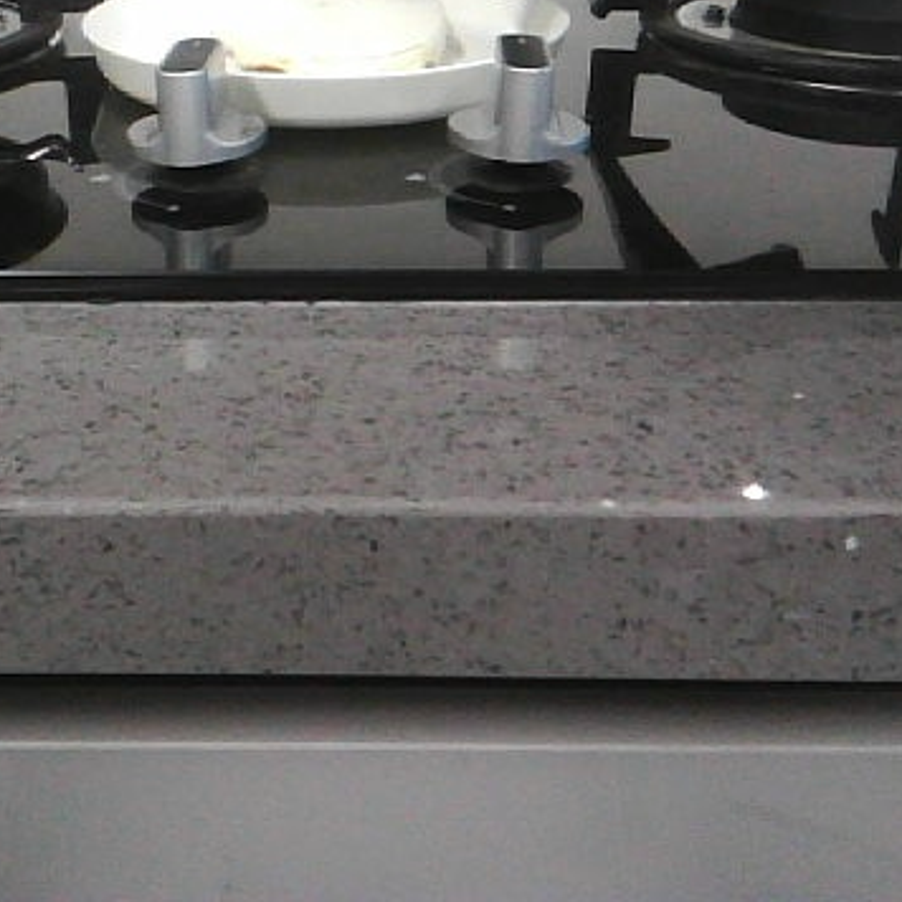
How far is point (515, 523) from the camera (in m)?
0.231
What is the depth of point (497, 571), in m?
0.235
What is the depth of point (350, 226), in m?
0.857
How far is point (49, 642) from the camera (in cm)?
24.3
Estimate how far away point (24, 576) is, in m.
0.237
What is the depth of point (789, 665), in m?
0.242
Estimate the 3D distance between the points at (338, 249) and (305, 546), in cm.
63.5
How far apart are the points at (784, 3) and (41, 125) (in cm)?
50.0
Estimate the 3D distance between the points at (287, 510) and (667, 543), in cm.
7.1
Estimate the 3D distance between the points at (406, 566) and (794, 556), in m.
0.072
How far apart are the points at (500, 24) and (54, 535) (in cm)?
34.8
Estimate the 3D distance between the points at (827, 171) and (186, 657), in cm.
70.8
